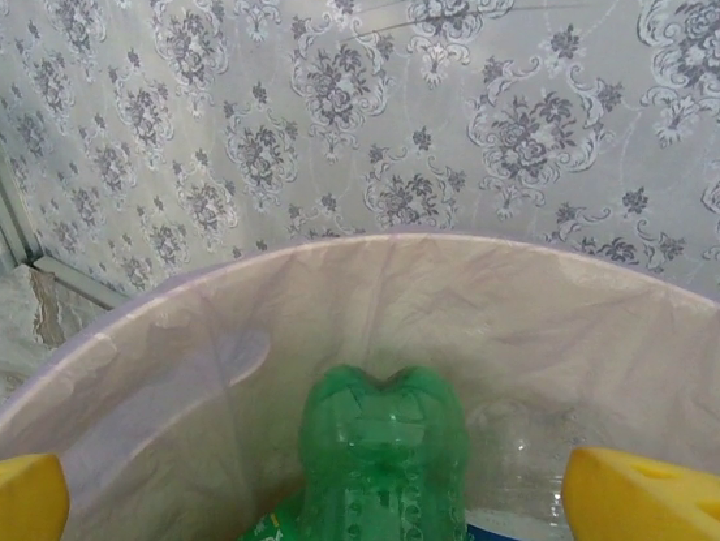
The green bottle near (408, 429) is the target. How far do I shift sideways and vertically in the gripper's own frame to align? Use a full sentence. The gripper should go 30 mm to the right and 37 mm down.
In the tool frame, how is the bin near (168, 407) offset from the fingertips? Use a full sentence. Go 49 mm to the left, 40 mm down and 69 mm forward.
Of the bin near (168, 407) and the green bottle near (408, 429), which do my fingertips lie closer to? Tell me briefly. It's the green bottle that's closer.
